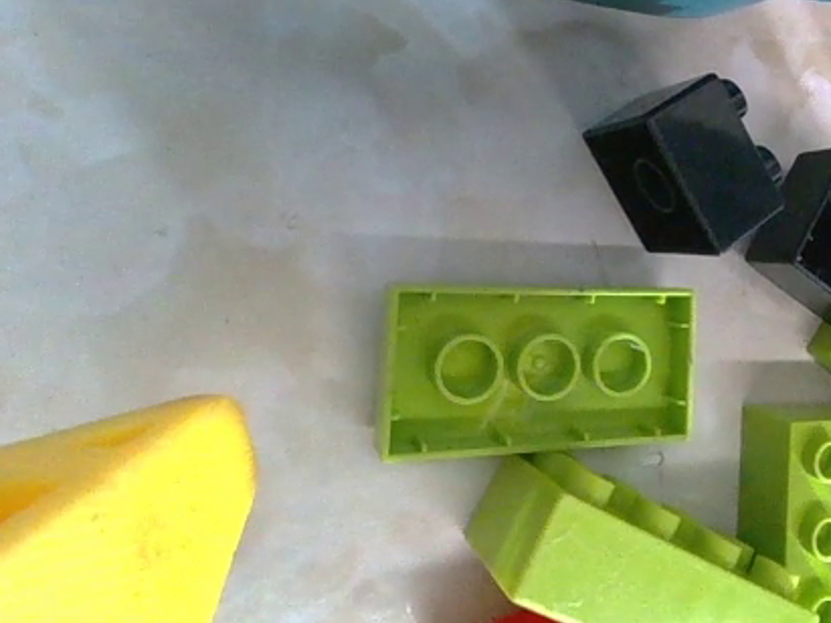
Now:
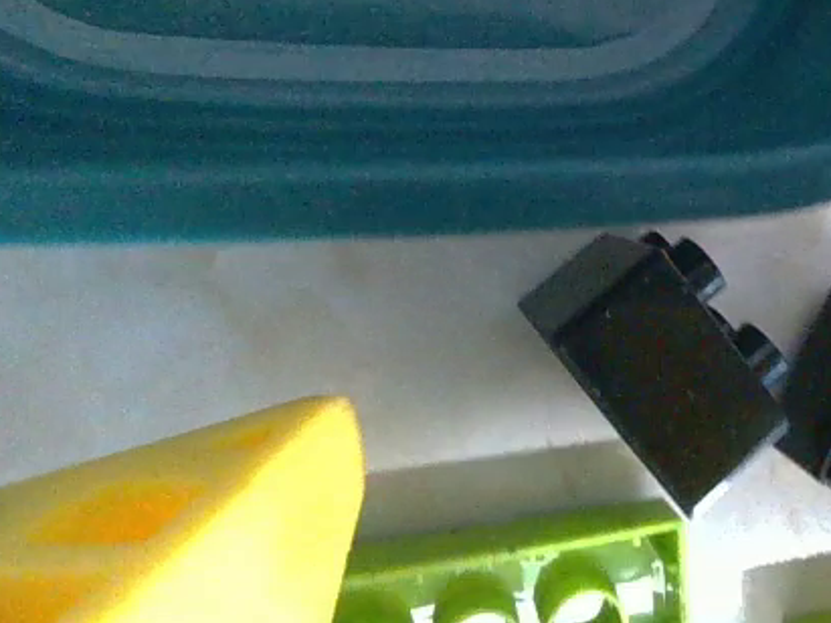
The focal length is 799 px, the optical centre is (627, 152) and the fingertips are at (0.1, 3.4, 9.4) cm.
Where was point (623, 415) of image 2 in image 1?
[683, 174]
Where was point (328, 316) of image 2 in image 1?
[451, 119]
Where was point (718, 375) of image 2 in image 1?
[744, 161]
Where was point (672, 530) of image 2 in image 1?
[687, 297]
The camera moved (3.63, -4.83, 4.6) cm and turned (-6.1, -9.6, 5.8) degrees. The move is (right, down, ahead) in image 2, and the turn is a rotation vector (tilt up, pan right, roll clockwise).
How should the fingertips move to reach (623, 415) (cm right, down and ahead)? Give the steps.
In image 1: (683, 174)
Lens distortion: small
Without the rotation = (683, 174) rotated by (6.1, 9.6, -5.8) degrees = (818, 75)
Parallax in y = 75 − 415 = -340 px
Pixels from centre = 75 − 152 = -77 px
Depth = (focal length × move down − pixels from centre × move ahead) ÷ parallax = (799 × (-4.83) − (-77) × 4.6) ÷ (-340) = (-3859.17 − (-354.2)) ÷ (-340) = -3504.97 ÷ (-340) = 10.3 cm
Right of the camera = (x − centre x) × depth ÷ focal length = (623 − 627) × 10.3 ÷ 799 = -0.1 cm
Down from the camera = (y − centre y) × depth ÷ focal length = (415 − 152) × 10.3 ÷ 799 = 3.4 cm
From the fingertips = (right, down, depth) − fingertips = (-0.1, 3.4, 10.3) − (0.1, 3.4, 9.4) = (-0.2, 0.0, 0.9) cm
Would the fingertips close on that exact spot? maybe
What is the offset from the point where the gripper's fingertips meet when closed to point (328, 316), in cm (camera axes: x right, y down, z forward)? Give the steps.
In image 1: (451, 119)
Lens distortion: small
Without the rotation = (451, 119) rotated by (6.1, 9.6, -5.8) degrees = (580, 46)
Parallax in y = 46 − 316 = -270 px
Pixels from centre = 46 − 152 = -106 px
Depth = (focal length × move down − pixels from centre × move ahead) ÷ parallax = (799 × (-4.83) − (-106) × 4.6) ÷ (-270) = (-3859.17 − (-487.6)) ÷ (-270) = -3371.57 ÷ (-270) = 12.5 cm
Right of the camera = (x − centre x) × depth ÷ focal length = (328 − 627) × 12.5 ÷ 799 = -4.7 cm
Down from the camera = (y − centre y) × depth ÷ focal length = (316 − 152) × 12.5 ÷ 799 = 2.6 cm
From the fingertips = (right, down, depth) − fingertips = (-4.7, 2.6, 12.5) − (0.1, 3.4, 9.4) = (-4.8, -0.8, 3.1) cm
Would the fingertips close on that exact spot? no
